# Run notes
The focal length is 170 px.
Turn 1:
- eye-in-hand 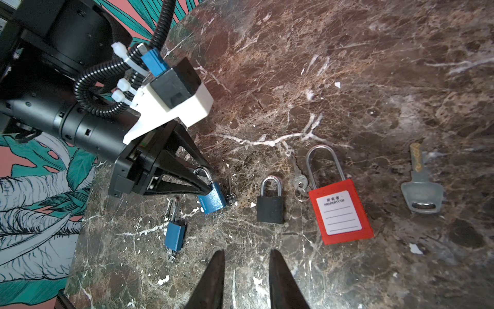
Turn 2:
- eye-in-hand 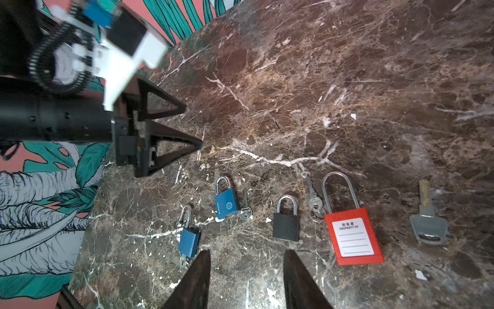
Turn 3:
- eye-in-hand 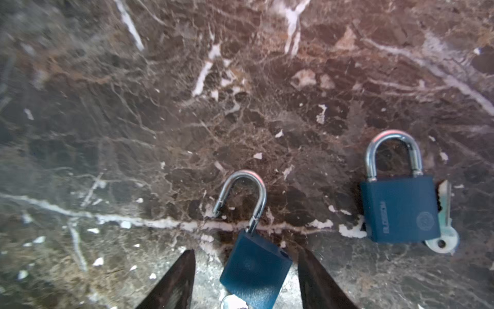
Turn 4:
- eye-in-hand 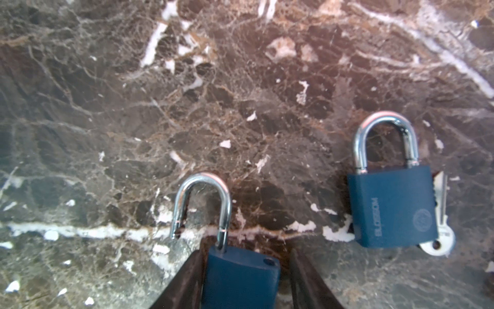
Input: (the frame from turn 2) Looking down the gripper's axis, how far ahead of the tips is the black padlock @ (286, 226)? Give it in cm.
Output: 9.3
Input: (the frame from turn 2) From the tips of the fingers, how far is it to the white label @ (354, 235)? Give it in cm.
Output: 12.8
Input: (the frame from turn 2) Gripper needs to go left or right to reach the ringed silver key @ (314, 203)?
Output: right
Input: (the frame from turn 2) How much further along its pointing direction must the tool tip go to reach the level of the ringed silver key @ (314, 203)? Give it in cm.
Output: 10.2
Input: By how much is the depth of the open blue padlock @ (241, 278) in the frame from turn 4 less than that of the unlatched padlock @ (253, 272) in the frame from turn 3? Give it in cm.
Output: 2.6
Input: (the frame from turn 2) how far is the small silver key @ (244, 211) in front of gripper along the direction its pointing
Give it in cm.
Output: 13.7
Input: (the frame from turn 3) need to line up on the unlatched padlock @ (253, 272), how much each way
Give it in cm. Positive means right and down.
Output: [+0.7, +2.0]
